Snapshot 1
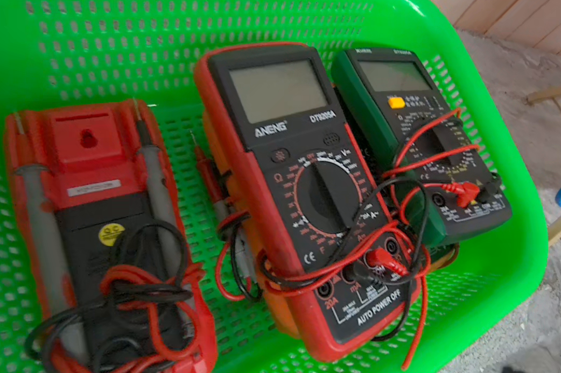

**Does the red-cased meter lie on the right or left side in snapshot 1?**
left

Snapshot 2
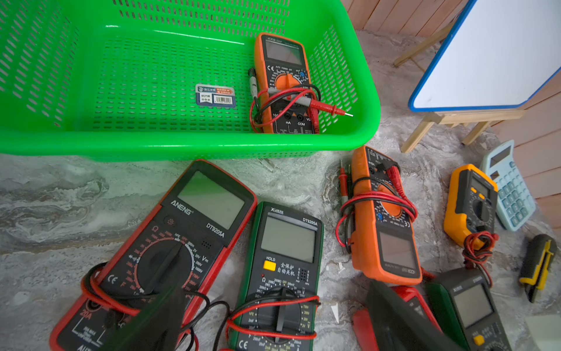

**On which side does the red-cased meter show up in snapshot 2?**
right

